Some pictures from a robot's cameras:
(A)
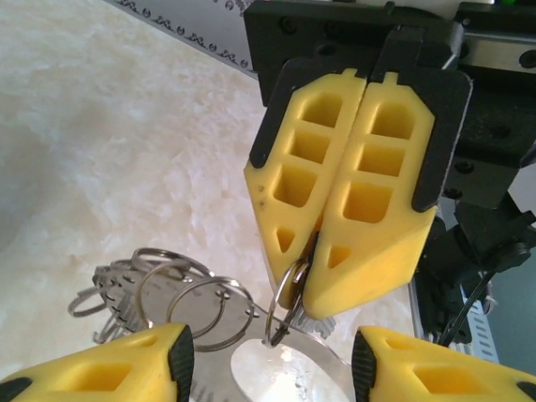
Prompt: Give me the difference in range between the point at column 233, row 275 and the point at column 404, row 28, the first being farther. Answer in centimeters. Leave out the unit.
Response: 25.0

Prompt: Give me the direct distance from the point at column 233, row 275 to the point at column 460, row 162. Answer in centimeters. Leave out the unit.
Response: 25.9

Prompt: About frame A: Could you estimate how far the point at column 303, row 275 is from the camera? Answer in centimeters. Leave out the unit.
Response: 9.3

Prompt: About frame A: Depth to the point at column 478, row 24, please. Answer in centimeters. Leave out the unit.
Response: 11.2

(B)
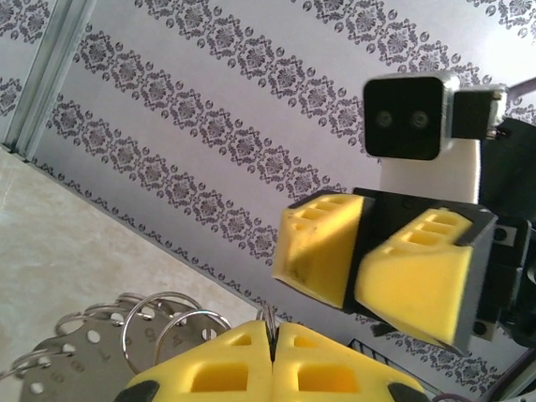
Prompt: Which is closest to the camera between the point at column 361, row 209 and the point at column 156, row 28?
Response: point at column 361, row 209

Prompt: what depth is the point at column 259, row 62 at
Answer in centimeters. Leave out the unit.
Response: 60.8

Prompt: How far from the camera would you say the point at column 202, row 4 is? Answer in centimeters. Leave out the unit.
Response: 59.7

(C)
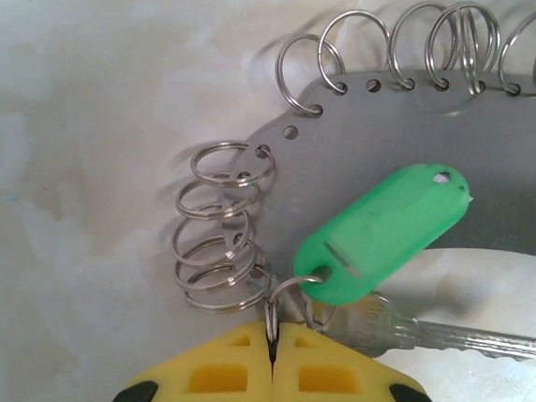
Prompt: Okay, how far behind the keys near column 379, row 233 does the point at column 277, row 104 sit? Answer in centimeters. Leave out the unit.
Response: 2.5

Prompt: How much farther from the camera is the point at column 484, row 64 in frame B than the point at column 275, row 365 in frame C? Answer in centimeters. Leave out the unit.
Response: 49.9

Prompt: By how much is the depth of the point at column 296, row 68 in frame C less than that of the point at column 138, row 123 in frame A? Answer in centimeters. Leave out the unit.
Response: 30.2

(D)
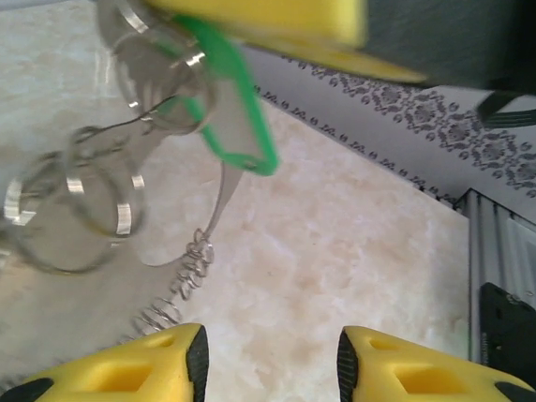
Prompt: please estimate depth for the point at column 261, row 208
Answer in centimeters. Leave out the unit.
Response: 40.4

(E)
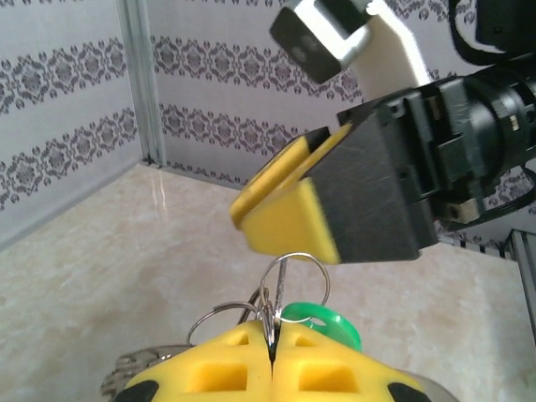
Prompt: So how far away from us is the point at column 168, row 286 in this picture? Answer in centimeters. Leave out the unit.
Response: 48.7

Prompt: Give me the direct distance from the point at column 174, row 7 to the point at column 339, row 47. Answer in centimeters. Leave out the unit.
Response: 60.6

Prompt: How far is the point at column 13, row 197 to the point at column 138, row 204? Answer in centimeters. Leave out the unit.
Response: 18.6

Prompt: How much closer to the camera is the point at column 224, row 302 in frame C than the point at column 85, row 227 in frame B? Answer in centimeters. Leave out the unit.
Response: 44.2

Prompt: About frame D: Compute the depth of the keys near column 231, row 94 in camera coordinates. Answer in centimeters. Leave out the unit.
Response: 7.5

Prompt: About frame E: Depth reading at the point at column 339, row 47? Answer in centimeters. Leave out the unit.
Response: 16.7

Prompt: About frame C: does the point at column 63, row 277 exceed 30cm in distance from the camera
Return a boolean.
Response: False

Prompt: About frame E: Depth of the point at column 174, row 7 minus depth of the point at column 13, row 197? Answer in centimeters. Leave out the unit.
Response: 9.4

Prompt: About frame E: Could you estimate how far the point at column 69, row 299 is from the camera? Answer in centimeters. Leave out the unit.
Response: 46.1

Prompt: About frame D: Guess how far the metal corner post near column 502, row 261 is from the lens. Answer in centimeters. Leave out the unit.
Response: 48.7

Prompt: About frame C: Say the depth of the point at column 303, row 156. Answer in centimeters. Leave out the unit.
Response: 10.8

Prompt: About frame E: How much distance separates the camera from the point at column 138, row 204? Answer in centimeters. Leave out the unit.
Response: 65.0

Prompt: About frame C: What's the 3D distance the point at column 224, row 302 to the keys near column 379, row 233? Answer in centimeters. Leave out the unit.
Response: 4.8

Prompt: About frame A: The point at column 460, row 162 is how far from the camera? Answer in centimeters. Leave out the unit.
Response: 13.7

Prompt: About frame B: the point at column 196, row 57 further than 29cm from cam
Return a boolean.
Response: True

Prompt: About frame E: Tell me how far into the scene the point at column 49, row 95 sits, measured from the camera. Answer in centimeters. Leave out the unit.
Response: 59.2

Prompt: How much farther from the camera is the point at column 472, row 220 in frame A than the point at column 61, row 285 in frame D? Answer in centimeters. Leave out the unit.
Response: 14.7

